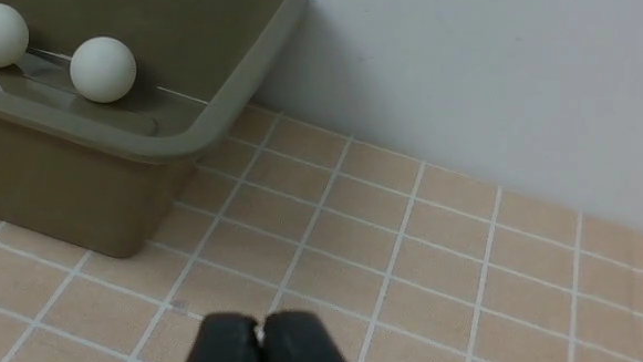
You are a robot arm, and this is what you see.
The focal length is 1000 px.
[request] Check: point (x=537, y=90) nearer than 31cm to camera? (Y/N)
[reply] N
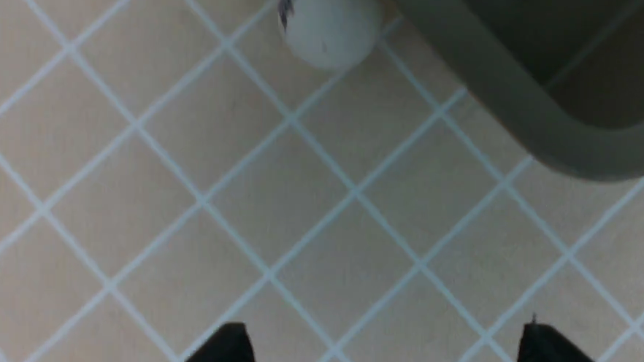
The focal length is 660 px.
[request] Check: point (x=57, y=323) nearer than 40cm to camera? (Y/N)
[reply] Y
